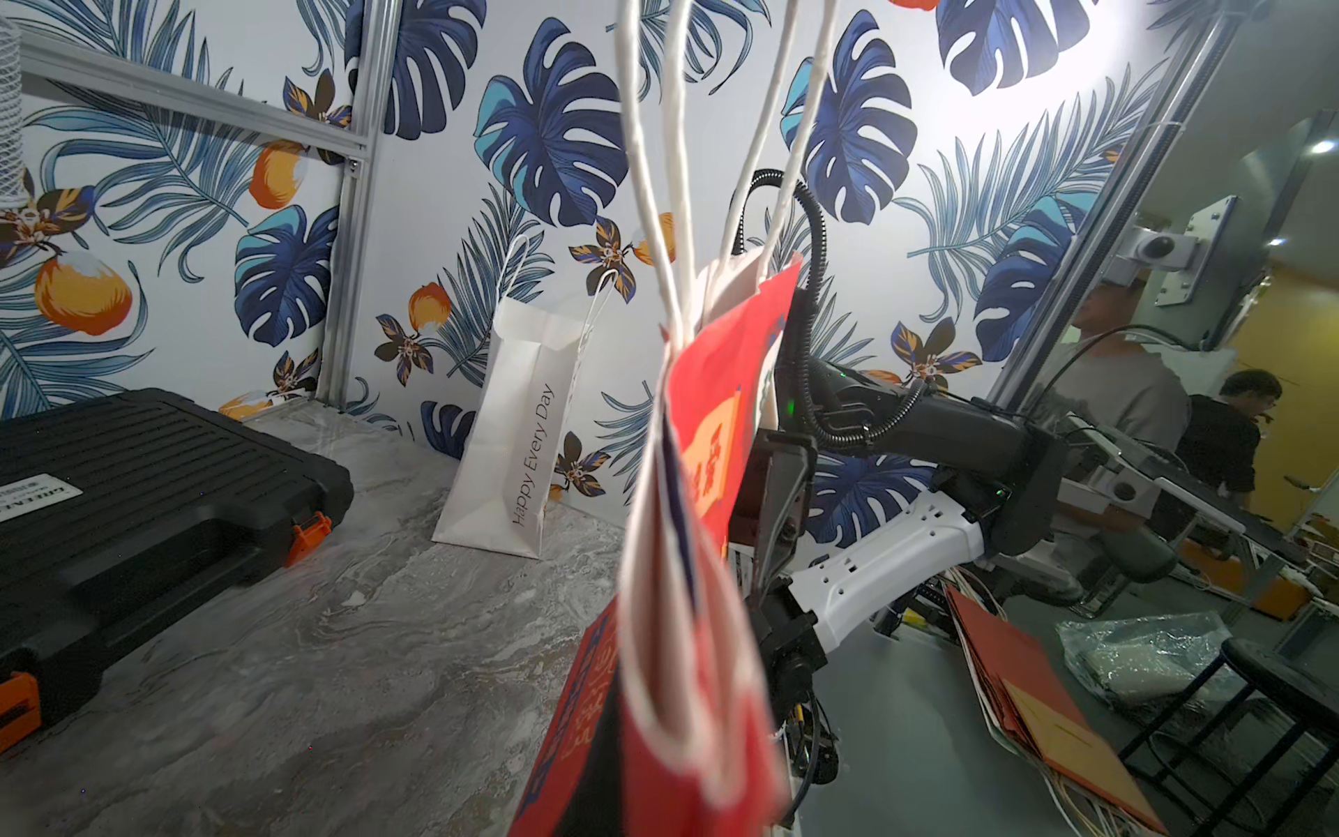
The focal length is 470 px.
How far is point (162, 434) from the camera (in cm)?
49.3
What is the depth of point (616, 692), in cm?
7.2
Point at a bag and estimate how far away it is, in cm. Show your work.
Location: (499, 489)
Opposite edges: (485, 549), (551, 313)
Size in pixels = sqrt((551 - 485)^2 + (549 - 313)^2) = 245 px
Physical size: about 34.0 cm
Depth = focal length * physical size / size in pixels = 470 * 34.0 / 245 = 65.2 cm
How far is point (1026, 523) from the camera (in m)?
0.45
